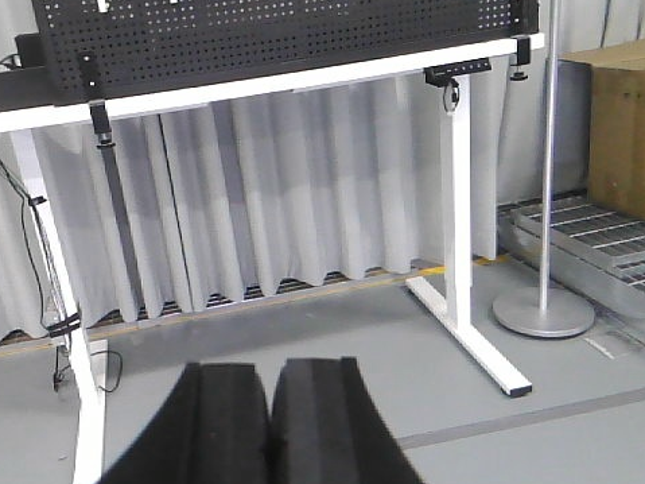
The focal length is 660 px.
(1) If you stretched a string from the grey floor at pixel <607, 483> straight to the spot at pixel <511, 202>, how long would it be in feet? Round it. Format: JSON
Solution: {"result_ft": 4}
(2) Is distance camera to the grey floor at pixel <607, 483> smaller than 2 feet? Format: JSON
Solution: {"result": false}
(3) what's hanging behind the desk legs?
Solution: pale grey curtains
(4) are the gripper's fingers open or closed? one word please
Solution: closed
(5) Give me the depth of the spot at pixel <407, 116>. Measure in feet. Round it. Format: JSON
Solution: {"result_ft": 7}
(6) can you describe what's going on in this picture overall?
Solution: it's a low view under a white-framed standing desk with a dark perforated panel along its edge. pale grey curtains hang behind it, and there's a pole on a round base and a cardboard box off to the right. two dark gripper fingers poke up from the bottom of the frame.
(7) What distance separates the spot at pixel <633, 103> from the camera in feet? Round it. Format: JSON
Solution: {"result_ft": 7}
